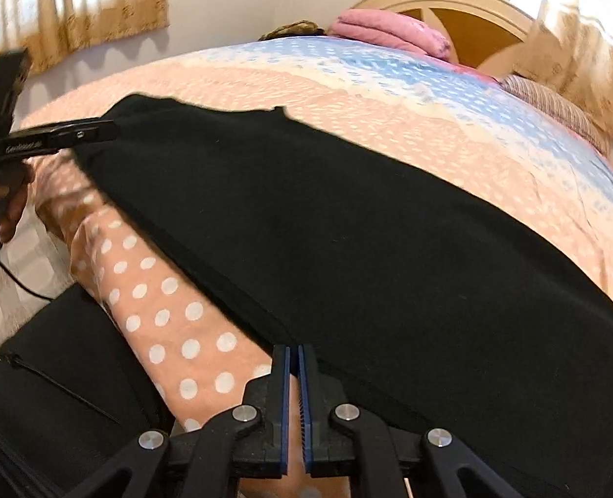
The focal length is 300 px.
Input: Would the surface at <389, 377> be more than 17 cm from the camera in this shot? True or false?
Output: false
Input: What depth does the camera see the surface at <156, 328> at? [centimeters] Use a full sentence.
Output: The range from the camera to the surface at <156, 328> is 12.9 cm.
Input: what's the real distance the surface at <156, 328> to the surface at <121, 70>
[centimeters] Use a full sentence.
Output: In the real scene, the surface at <156, 328> and the surface at <121, 70> are separated by 185.3 cm, point to point.
Input: Looking at this photo, what's the depth of the surface at <473, 426>? [centimeters] Use a full sentence.
Output: Measured from the camera, the surface at <473, 426> is 9.8 cm away.
Input: Is the surface at <395, 302> more distant from the camera than 8 cm? True or false?
Output: true
